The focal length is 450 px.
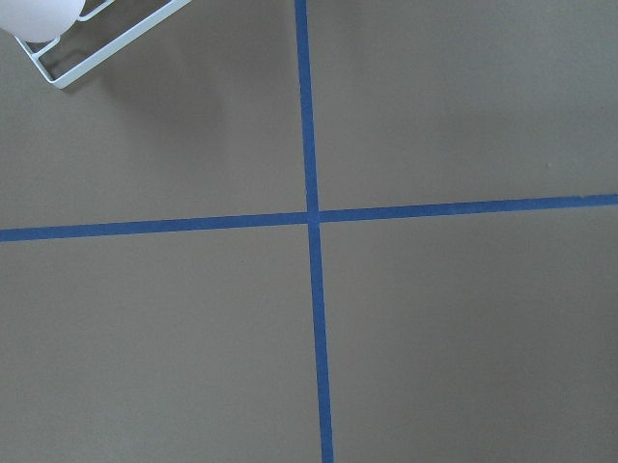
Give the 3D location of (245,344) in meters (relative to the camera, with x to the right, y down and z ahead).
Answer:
(-0.054, 0.093, 0.378)

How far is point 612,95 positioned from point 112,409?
1.664 feet

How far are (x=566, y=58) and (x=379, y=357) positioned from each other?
1.008 feet

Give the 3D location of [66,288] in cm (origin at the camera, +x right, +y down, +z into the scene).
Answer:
(-20.2, 4.5, 37.2)

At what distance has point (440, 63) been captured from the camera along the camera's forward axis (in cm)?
38.6

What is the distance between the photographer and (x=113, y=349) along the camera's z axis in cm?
37.3

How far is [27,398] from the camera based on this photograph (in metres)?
0.370

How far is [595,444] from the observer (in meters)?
0.388

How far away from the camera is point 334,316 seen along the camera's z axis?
381 mm

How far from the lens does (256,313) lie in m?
0.378

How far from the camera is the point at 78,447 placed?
37.1 centimetres

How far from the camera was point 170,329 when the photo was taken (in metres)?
0.375

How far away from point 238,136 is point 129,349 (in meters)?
0.200

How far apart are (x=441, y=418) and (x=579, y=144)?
0.873 feet
